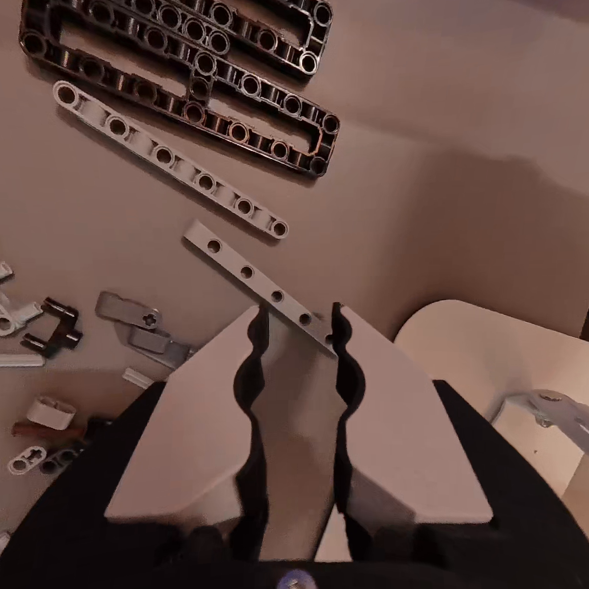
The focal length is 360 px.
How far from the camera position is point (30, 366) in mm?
141

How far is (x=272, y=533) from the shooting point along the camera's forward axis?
7.10 inches

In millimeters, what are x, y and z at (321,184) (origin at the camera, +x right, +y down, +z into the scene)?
(12, -45, 159)

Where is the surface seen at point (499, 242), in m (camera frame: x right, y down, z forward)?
(0.105, -0.025, 0.186)

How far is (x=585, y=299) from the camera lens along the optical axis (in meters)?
0.21

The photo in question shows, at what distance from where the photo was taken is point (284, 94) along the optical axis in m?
0.14

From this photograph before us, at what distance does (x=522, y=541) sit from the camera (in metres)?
0.05

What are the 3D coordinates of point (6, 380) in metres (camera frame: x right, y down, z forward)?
(-0.112, 0.035, 0.140)

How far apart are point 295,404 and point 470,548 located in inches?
4.86

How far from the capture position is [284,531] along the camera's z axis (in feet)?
0.60

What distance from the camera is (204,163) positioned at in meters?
0.15

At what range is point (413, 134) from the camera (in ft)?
0.55

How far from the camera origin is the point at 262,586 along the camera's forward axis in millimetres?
44

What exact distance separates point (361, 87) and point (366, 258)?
0.222 ft

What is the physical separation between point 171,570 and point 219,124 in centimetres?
13.7
